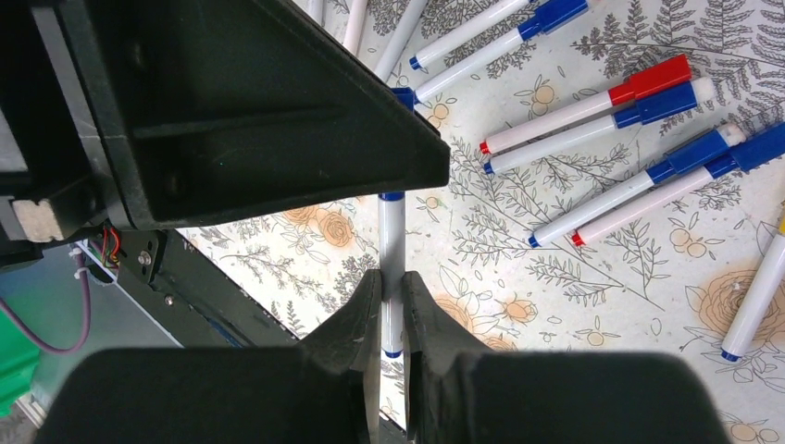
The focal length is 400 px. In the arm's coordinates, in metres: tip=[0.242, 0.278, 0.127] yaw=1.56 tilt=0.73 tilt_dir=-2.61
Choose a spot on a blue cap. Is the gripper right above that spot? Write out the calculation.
Blue cap: at (674, 101)
Going straight down, the gripper lands at: (477, 209)
Offset right in the image ≈ 0.095 m
Offset up in the image ≈ 0.063 m
Image right, in the arm's axes = (cos(yaw), sin(yaw)) = (cos(1.56), sin(1.56)) = (0.011, 1.000)
Image up, in the arm's axes = (-sin(yaw), cos(yaw)) = (-1.000, 0.011)
Move = offset right · image right + offset up · image up = 0.095 · (0.011, 1.000) + 0.063 · (-1.000, 0.011) = (-0.062, 0.096) m
Target = tip + move = (0.242, 0.278) + (-0.062, 0.096) = (0.180, 0.374) m
Distance to move = √((-0.062)² + 0.096²) = 0.114 m
Lined up (within 0.02 m)? 0.114 ≥ 0.02, so no
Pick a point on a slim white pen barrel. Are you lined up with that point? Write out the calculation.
Slim white pen barrel: at (581, 110)
Going straight down, the gripper lands at: (477, 209)
Offset right in the image ≈ 0.055 m
Offset up in the image ≈ 0.060 m
Image right, in the arm's axes = (cos(yaw), sin(yaw)) = (cos(1.56), sin(1.56)) = (0.011, 1.000)
Image up, in the arm's axes = (-sin(yaw), cos(yaw)) = (-1.000, 0.011)
Move = offset right · image right + offset up · image up = 0.055 · (0.011, 1.000) + 0.060 · (-1.000, 0.011) = (-0.059, 0.056) m
Target = tip + move = (0.242, 0.278) + (-0.059, 0.056) = (0.183, 0.334) m
Distance to move = √((-0.059)² + 0.056²) = 0.081 m
Lined up (within 0.02 m)? 0.081 ≥ 0.02, so no
